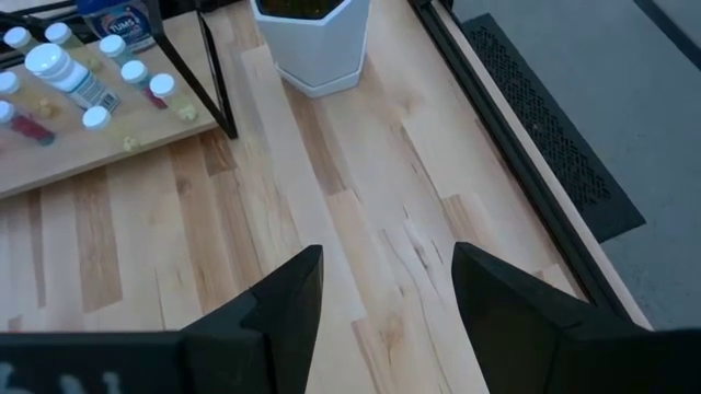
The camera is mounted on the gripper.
Question: Is the plant pot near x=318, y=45 leftwards compared to the claw? Write 1 for yes and 0 for no.
Answer: 1

Question: For alignment with the plant pot, how much vertical motion in the tool frame does the gripper need? Roughly is fine.
Answer: Up by 0.08 metres.

Question: Is the ribbed white round cap near x=135, y=71 within a radius of 0.72 metres around the gripper fingertips? Write 1 for yes and 0 for no.
Answer: 1

Question: In gripper-forward terms, how far away is the plant pot from the tips? Roughly is fine.
Answer: About 0.33 metres.

